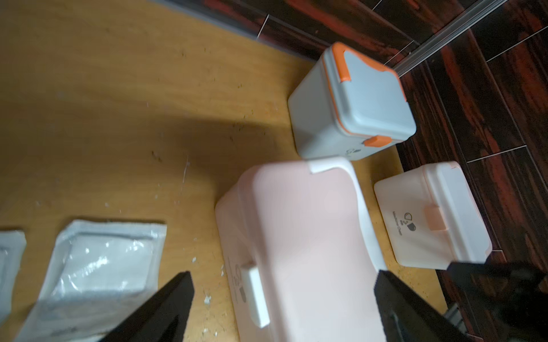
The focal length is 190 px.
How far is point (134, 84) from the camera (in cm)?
28.3
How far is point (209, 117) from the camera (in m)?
0.33
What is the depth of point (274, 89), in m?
0.43
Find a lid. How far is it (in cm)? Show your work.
Location: (372, 107)
Edges: (352, 49), (382, 142)
Span in the image = √((382 - 352)² + (142 - 49)²) = 98 px
True span ≈ 16.5 cm
Depth = focal length × true span / span in the image = 190 × 16.5 / 98 = 32.0 cm
